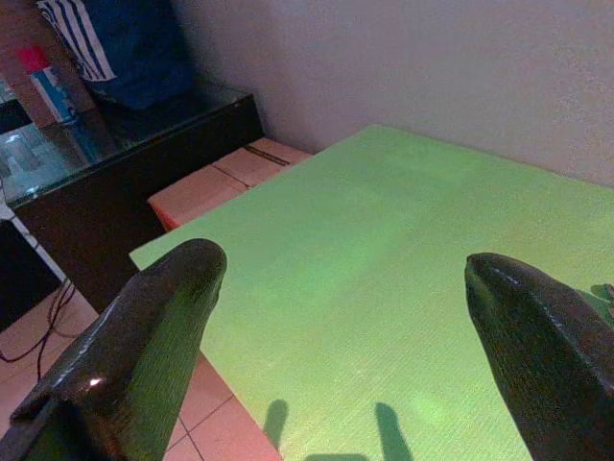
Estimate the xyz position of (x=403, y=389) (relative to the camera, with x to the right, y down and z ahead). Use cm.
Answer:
(7.3, 12.1, 30.2)

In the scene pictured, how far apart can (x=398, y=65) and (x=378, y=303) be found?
1.231 ft

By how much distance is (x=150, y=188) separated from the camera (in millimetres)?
807

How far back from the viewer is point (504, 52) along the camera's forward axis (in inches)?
17.74

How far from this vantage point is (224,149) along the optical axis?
87.5 cm

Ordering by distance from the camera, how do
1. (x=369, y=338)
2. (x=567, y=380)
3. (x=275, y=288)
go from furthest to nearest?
(x=275, y=288)
(x=369, y=338)
(x=567, y=380)

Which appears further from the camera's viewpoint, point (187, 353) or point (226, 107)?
point (226, 107)

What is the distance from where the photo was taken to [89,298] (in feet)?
2.666

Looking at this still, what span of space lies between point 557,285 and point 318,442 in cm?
25.1

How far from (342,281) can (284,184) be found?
8.56 inches

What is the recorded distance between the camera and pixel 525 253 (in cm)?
39.1

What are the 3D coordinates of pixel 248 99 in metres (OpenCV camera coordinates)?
(-0.135, -0.300, 0.875)

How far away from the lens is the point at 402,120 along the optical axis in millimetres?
621

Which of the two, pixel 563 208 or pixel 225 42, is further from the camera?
pixel 225 42

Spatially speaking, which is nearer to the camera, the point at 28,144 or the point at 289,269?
the point at 289,269

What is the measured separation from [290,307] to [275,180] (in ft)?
0.827

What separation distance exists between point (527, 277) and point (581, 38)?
1.433 feet

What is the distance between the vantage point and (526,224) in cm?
42.4

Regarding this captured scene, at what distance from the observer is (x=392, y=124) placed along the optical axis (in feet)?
2.102

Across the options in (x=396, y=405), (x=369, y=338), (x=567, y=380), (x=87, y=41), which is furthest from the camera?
(x=87, y=41)

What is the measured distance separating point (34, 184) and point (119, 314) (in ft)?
2.651

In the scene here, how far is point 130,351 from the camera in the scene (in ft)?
0.205

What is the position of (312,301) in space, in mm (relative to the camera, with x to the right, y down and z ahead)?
(3, 67, 385)
